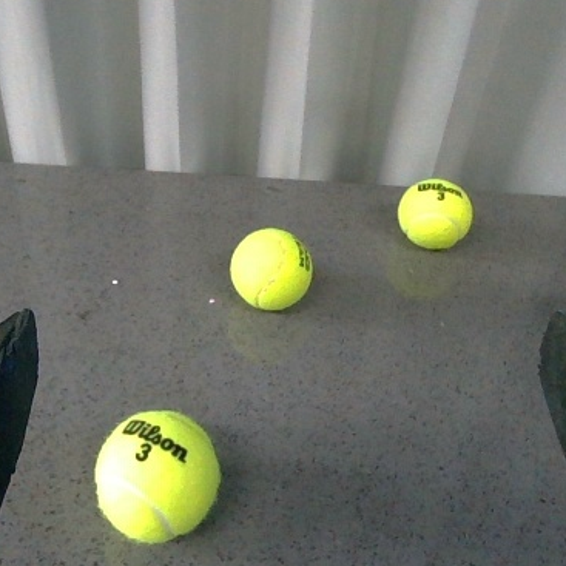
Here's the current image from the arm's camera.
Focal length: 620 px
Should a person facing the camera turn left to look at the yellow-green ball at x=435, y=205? yes
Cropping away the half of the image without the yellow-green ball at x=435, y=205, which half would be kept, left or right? right
